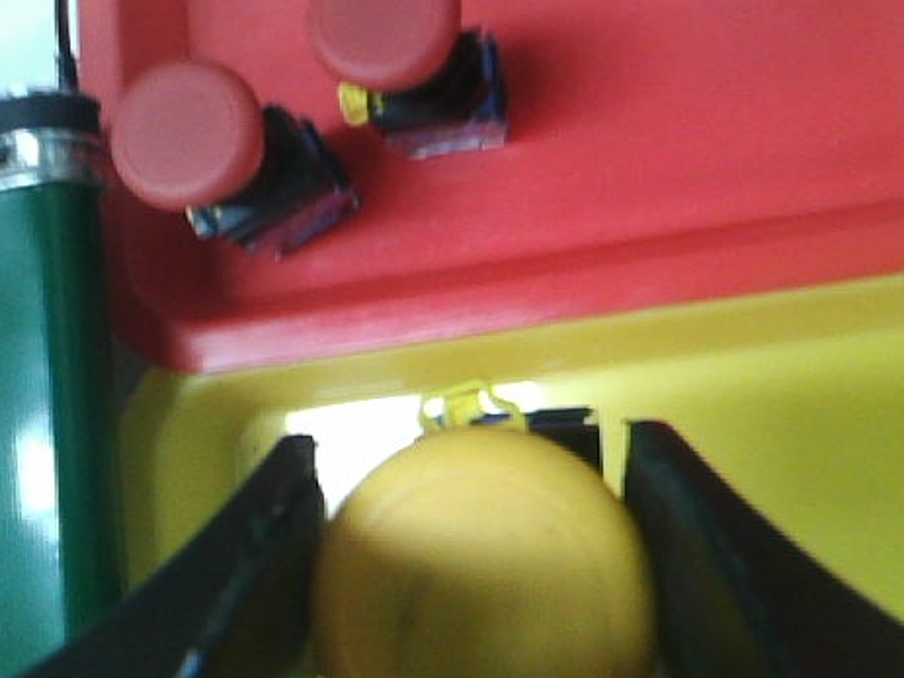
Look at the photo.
Q1. Is the horizontal gap from the red button at x=188, y=131 to the left edge bigger than half the image width?
A1. no

Q2. Would a person facing the camera need to reach to their left to get the red tray at x=795, y=24?
A2. yes

